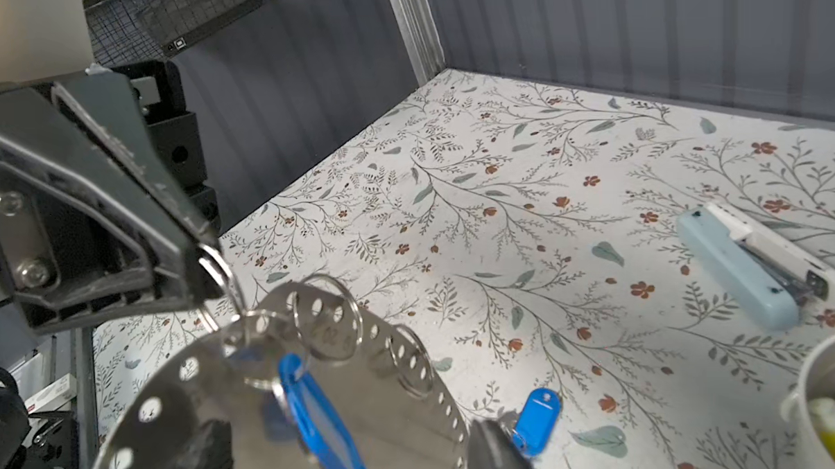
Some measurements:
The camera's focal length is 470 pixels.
Input: If this photo were mirrored by mistake, on which side of the pale blue stapler at (765,270) would the blue tag at (538,418) appear, right or left?
Output: right
Input: Seen from the camera, which direction should I sweep my arm to get from the pale blue stapler at (765,270) over to the blue tag at (538,418): left or right?
Output: left
